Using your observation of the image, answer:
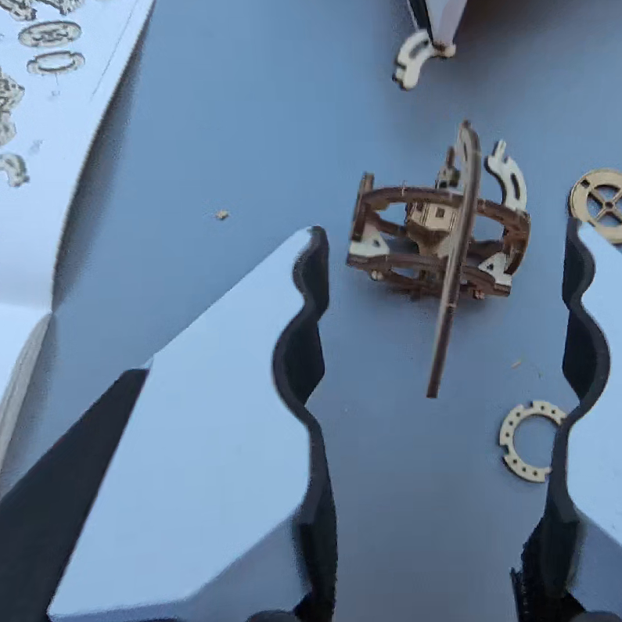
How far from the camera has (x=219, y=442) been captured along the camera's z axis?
0.281 ft

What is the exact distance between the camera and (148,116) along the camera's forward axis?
9.36 inches

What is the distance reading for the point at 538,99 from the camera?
0.23m

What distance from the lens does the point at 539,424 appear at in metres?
0.20

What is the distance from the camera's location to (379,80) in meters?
0.23

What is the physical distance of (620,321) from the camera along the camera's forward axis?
0.09 m

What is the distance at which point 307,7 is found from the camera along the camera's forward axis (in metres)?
0.24
